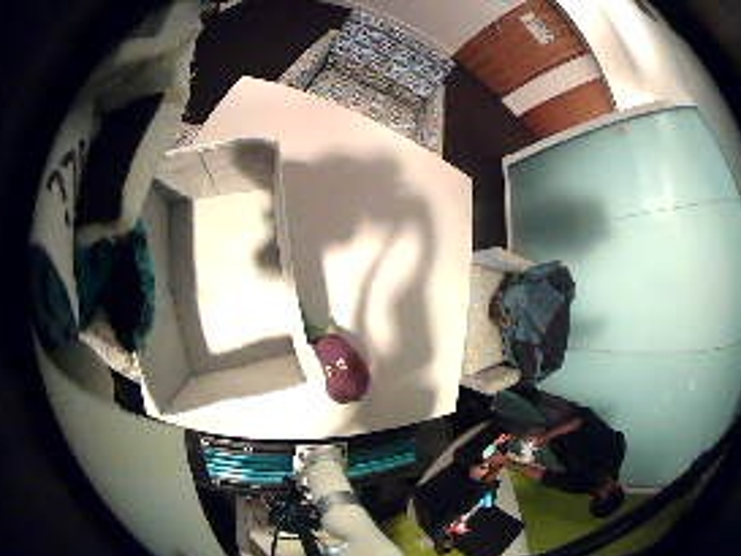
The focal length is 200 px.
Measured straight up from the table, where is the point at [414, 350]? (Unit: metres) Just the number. 0.000
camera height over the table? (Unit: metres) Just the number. 0.410
